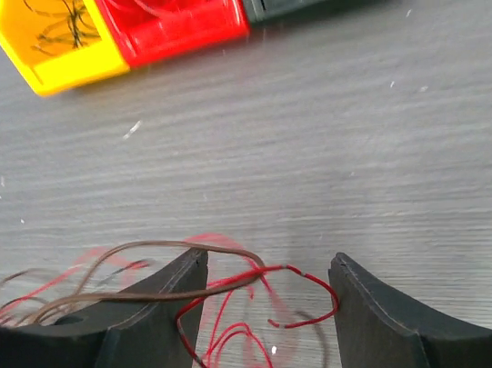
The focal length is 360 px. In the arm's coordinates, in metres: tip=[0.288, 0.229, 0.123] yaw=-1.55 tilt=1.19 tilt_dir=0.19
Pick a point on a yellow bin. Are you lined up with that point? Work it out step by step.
Yellow bin: pixel (58, 42)
Spot straight below the gripper: (328, 281)
Offset right in the picture ≈ -0.266 m
Offset up in the picture ≈ 0.253 m
Picture right, in the arm's axes = (cos(yaw), sin(yaw)) = (cos(-1.55), sin(-1.55)) = (0.021, -1.000)
Picture up, in the arm's axes = (-sin(yaw), cos(yaw)) = (1.000, 0.021)
Move = offset right × picture right + offset up × picture up = -0.266 × (0.021, -1.000) + 0.253 × (1.000, 0.021) = (0.247, 0.271) m
New position = tip + move = (0.288, 0.229) + (0.247, 0.271) = (0.535, 0.500) m
Length of the move = √(0.247² + 0.271²) = 0.367 m
Lined up (within 0.02 m)? 0.367 ≥ 0.02, so no
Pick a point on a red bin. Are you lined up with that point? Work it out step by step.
Red bin: pixel (151, 30)
Spot straight below the gripper: (328, 281)
Offset right in the picture ≈ -0.127 m
Offset up in the picture ≈ 0.206 m
Picture right, in the arm's axes = (cos(yaw), sin(yaw)) = (cos(-1.55), sin(-1.55)) = (0.021, -1.000)
Picture up, in the arm's axes = (-sin(yaw), cos(yaw)) = (1.000, 0.021)
Move = offset right × picture right + offset up × picture up = -0.127 × (0.021, -1.000) + 0.206 × (1.000, 0.021) = (0.203, 0.131) m
New position = tip + move = (0.288, 0.229) + (0.203, 0.131) = (0.491, 0.360) m
Length of the move = √(0.203² + 0.131²) = 0.242 m
Lined up (within 0.02 m)? 0.242 ≥ 0.02, so no
